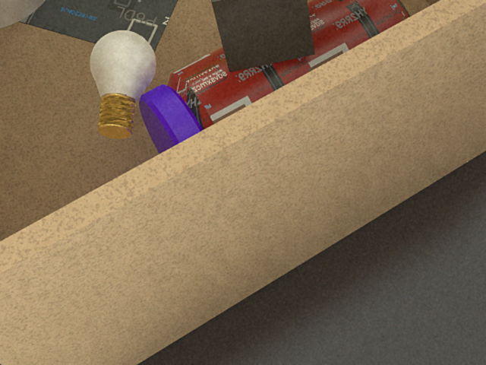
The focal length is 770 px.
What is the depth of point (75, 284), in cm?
25.4
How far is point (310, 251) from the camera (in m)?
0.388
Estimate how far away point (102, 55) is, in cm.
36.7
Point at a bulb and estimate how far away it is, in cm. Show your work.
Location: (121, 79)
Opposite edges: (119, 30), (131, 133)
Apparent size = √((131 - 119)² + (133 - 30)²) = 104 px
Physical size ≈ 5.0 cm
Depth = focal length × physical size / apparent size = 770 × 5.0 / 104 = 37.0 cm
